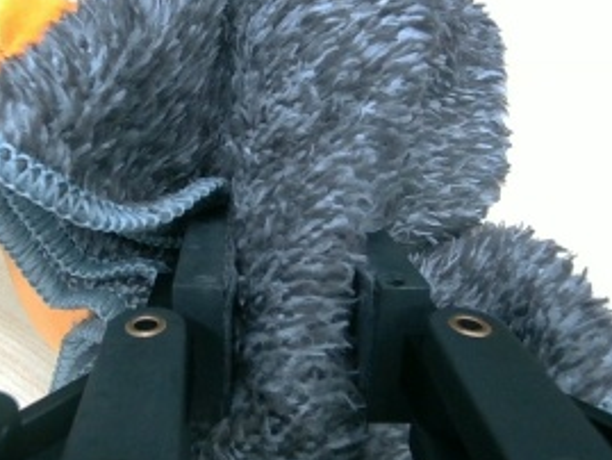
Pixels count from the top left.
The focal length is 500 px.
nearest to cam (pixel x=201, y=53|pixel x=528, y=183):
pixel x=201, y=53
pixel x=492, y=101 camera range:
105 mm
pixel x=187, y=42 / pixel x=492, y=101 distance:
62 mm
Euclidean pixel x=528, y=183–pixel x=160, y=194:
226 mm
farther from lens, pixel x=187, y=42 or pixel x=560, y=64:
pixel x=560, y=64
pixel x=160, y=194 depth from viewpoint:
89 mm
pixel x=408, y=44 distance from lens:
86 mm
